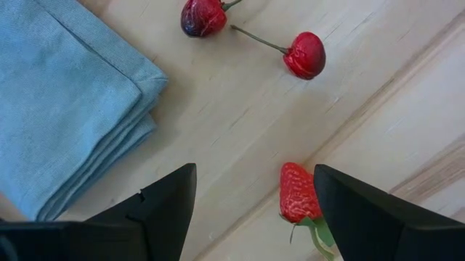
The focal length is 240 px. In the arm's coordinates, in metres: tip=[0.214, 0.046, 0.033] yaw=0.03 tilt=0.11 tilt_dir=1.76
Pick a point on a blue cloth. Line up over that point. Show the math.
Blue cloth: at (81, 84)
Going straight down, the gripper lands at: (252, 149)
Offset right in the picture ≈ -0.094 m
Offset up in the picture ≈ 0.041 m
Picture right, in the arm's axes = (cos(yaw), sin(yaw)) = (cos(0.03), sin(0.03)) = (1.000, 0.030)
Picture up, in the arm's axes = (-sin(yaw), cos(yaw)) = (-0.030, 1.000)
Move = offset right × picture right + offset up × picture up = -0.094 × (1.000, 0.030) + 0.041 × (-0.030, 1.000) = (-0.095, 0.038) m
Target = tip + move = (0.214, 0.046) + (-0.095, 0.038) = (0.119, 0.084) m
Length of the move = √((-0.095)² + 0.038²) = 0.102 m
Lined up already (within 0.02 m)? 0.102 ≥ 0.02, so no
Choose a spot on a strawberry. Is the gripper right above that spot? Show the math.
Strawberry: at (299, 205)
Going straight down, the gripper lands at: (252, 149)
Offset right in the picture ≈ 0.023 m
Offset up in the picture ≈ -0.023 m
Picture right, in the arm's axes = (cos(yaw), sin(yaw)) = (cos(0.03), sin(0.03)) = (1.000, 0.030)
Picture up, in the arm's axes = (-sin(yaw), cos(yaw)) = (-0.030, 1.000)
Move = offset right × picture right + offset up × picture up = 0.023 × (1.000, 0.030) + (-0.023) × (-0.030, 1.000) = (0.024, -0.022) m
Target = tip + move = (0.214, 0.046) + (0.024, -0.022) = (0.238, 0.024) m
Length of the move = √(0.024² + (-0.022)²) = 0.033 m
Lined up (within 0.02 m)? 0.033 ≥ 0.02, so no
